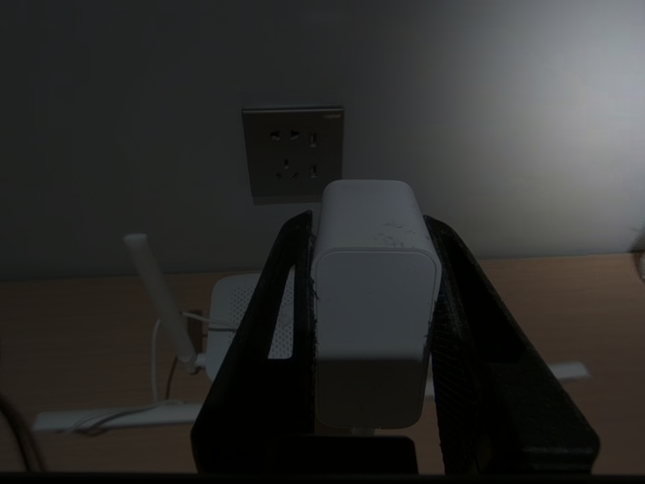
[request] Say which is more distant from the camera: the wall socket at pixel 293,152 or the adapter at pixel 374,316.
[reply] wall socket
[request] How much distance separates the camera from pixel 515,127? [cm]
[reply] 38.9
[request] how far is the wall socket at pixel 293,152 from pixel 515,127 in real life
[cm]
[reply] 20.1
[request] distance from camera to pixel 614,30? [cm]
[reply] 34.8
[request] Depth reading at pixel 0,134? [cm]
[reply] 34.6
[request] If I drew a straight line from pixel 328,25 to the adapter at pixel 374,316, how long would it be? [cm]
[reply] 29.0
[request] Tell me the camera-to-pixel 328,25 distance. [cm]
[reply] 32.3
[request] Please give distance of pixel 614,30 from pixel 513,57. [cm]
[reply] 8.4
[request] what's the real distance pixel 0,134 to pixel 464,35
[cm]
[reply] 37.3
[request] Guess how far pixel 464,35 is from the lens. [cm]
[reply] 33.7
